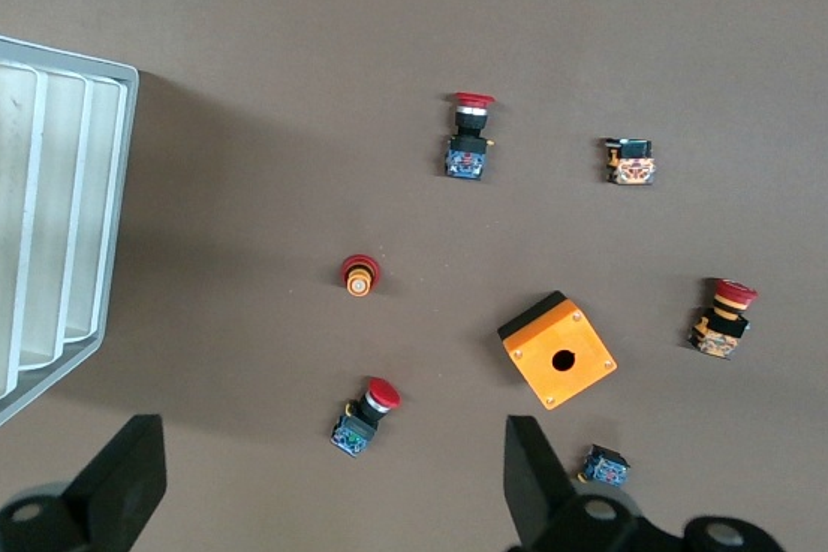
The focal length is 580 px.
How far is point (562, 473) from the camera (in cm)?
12.1
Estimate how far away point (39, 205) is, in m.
0.461
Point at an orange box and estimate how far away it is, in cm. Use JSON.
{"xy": [553, 343], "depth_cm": 53.5}
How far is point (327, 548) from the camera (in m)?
0.648
